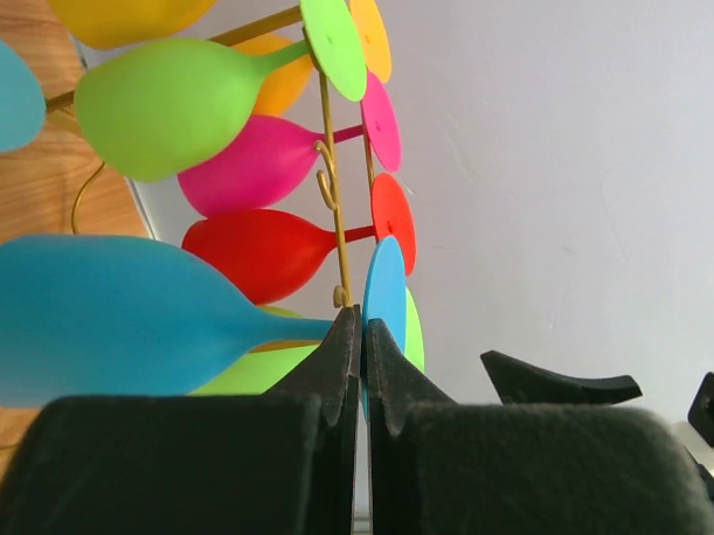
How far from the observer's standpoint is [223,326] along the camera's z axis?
179 mm

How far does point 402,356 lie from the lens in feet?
0.339

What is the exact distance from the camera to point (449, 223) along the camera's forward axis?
58.3 centimetres

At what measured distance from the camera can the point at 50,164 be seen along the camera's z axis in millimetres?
461

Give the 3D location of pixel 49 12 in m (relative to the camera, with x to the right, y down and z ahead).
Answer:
(-0.329, -0.274, 0.490)

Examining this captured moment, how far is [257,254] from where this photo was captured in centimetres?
34.1

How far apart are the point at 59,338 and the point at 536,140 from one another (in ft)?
1.681

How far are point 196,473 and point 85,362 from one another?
0.165 meters

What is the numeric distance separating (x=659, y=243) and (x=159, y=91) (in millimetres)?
560

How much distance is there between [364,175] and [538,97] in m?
0.223

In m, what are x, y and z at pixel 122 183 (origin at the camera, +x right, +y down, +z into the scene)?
(-0.283, -0.101, 0.552)

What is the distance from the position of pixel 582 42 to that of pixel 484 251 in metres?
0.258

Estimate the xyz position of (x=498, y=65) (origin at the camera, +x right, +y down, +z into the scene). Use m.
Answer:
(0.160, -0.228, 0.509)

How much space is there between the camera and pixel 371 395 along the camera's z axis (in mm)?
82

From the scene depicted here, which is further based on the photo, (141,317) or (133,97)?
(133,97)

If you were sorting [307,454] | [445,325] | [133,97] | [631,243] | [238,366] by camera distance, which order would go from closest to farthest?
[307,454] → [133,97] → [238,366] → [631,243] → [445,325]

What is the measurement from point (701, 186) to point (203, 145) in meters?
0.541

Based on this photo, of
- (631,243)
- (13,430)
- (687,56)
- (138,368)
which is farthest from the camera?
(631,243)

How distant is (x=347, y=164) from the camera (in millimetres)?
582

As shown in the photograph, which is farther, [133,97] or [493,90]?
[493,90]

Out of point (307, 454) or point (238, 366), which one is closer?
point (307, 454)

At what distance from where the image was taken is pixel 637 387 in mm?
337

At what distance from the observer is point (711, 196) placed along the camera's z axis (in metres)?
0.512
